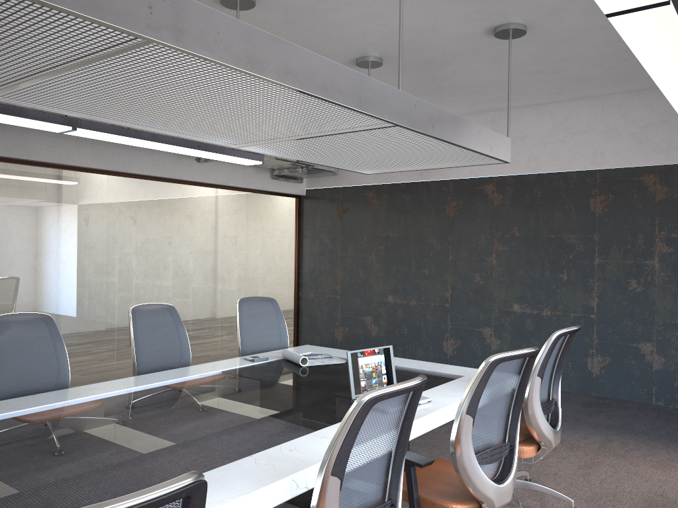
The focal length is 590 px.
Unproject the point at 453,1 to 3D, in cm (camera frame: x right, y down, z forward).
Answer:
(80, -178, 414)

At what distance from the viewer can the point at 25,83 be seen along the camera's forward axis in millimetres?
2574

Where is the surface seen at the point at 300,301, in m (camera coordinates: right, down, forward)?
(-0.60, 0.75, 9.22)

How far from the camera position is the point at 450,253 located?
767 cm

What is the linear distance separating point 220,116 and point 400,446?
2.03m

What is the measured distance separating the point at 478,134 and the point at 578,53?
70.7 inches

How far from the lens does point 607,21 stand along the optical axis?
445cm

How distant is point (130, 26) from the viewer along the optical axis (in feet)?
6.35

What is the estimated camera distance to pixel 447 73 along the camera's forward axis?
5786 millimetres

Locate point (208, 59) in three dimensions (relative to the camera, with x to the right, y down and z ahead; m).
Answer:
(-0.49, -0.73, 2.20)

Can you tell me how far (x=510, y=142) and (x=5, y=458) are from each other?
153 inches

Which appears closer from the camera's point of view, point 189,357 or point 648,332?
point 189,357

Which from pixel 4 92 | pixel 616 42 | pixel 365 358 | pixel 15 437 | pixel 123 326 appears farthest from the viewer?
pixel 123 326

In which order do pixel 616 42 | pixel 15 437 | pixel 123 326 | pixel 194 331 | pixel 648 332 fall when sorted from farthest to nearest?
pixel 194 331 > pixel 123 326 > pixel 648 332 > pixel 616 42 > pixel 15 437

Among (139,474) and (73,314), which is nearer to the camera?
(139,474)

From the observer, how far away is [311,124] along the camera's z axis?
342cm

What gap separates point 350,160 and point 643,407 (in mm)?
4093

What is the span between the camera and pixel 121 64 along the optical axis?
2.35 meters

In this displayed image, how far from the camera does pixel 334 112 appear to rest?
3101 mm

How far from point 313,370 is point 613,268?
159 inches

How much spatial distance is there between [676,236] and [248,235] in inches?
209

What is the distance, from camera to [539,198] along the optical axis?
22.9ft

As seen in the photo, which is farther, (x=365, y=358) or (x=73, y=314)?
(x=73, y=314)
